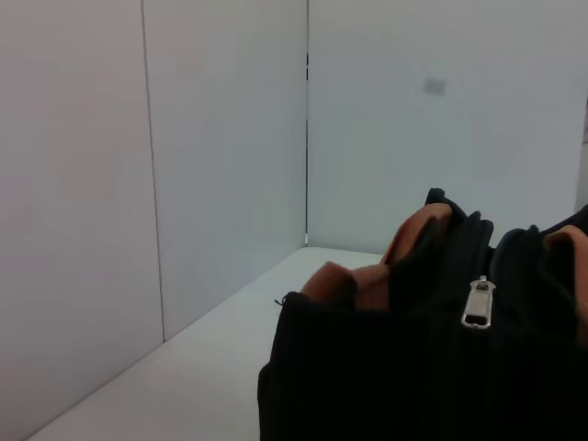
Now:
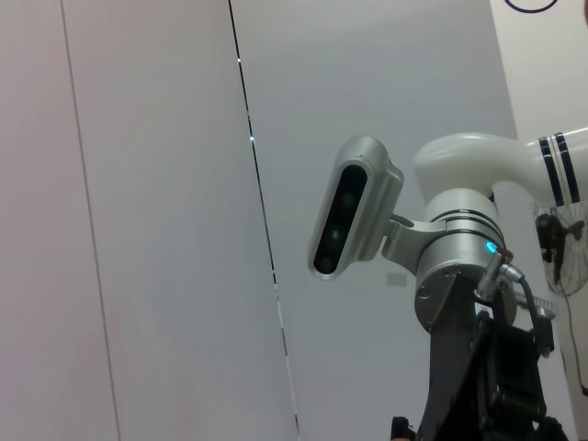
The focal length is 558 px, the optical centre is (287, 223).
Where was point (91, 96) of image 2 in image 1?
out of view
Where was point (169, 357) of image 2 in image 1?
[200, 118]
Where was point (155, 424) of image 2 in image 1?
[183, 177]
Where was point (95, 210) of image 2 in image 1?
out of view
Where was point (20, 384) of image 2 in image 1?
[65, 107]
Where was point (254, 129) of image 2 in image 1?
out of view
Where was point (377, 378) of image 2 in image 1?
[389, 178]
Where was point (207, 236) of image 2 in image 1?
[247, 0]
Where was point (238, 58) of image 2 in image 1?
out of view
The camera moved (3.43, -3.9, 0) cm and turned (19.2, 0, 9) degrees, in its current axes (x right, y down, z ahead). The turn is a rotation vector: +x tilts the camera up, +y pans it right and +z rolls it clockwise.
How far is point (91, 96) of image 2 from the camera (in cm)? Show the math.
Same point in image 1: out of view, so can't triangulate
Depth ≈ 57.2 cm
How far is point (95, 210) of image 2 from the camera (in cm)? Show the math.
Same point in image 1: out of view, so can't triangulate
Depth ≈ 54.8 cm
